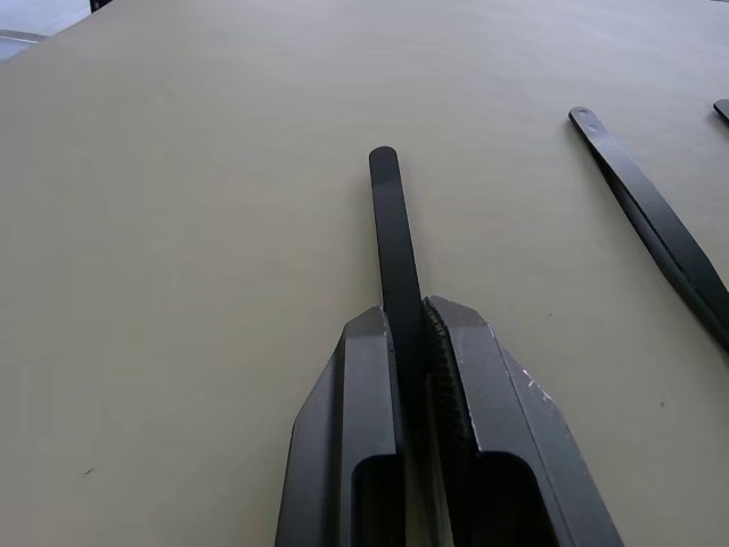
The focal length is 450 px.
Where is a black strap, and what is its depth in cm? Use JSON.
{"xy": [677, 253], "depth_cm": 10.9}
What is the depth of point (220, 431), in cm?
8.3
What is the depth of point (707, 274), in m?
0.105
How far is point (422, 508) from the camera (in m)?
0.075
